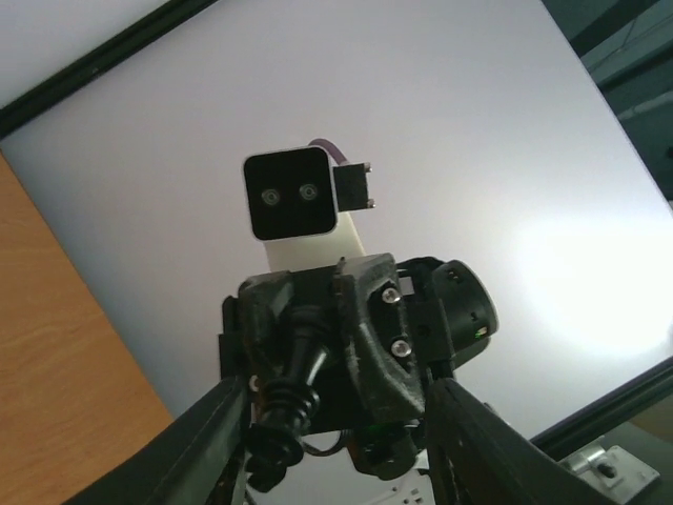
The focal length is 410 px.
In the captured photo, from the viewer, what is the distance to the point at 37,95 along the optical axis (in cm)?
73.5

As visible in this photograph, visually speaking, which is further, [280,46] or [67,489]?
[280,46]

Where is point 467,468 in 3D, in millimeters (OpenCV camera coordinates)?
(24, 38, 73)

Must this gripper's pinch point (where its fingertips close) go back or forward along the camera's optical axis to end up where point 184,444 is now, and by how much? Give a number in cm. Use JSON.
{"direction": "back", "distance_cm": 3.1}

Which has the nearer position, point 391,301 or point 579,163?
point 391,301

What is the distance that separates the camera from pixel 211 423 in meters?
0.07

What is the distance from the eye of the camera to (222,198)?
76.7 cm

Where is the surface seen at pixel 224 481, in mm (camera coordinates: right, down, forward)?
(-22, 46, 82)

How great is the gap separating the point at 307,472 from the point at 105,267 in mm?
542

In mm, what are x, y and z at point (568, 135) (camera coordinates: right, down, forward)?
(446, -224, 772)

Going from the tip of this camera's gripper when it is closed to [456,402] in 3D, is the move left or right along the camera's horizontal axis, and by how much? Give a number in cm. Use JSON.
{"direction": "right", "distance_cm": 2.2}

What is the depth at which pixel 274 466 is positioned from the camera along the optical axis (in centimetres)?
8.3

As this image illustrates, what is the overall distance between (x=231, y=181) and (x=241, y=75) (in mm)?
199

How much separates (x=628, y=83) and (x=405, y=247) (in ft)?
6.74

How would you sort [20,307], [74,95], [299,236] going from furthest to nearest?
[74,95]
[20,307]
[299,236]

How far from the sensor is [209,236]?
0.77m

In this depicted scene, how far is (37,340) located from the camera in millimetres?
526

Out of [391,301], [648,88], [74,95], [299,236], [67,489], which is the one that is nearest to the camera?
[391,301]

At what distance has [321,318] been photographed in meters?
0.11

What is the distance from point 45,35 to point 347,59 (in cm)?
50.1

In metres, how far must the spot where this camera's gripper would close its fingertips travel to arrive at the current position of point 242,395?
0.02

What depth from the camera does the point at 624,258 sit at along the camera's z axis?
0.77 m

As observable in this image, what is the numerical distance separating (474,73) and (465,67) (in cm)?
2.0

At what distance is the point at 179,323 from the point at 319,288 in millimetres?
662

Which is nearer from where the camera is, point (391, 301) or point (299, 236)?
point (391, 301)

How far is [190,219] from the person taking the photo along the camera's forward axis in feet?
2.52

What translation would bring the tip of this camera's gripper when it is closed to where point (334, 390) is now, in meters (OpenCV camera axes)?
(-0.001, 0.021, 0.071)
